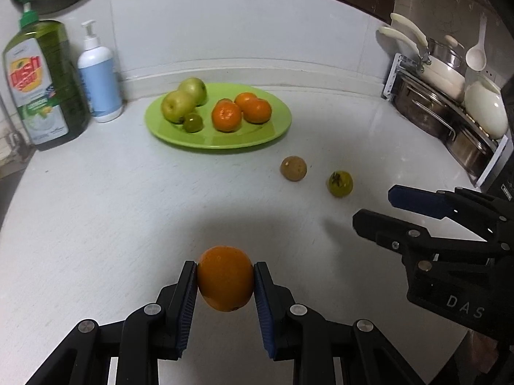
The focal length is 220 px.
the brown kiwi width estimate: 0.031 metres
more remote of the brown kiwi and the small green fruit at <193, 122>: The small green fruit
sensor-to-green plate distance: 0.274 metres
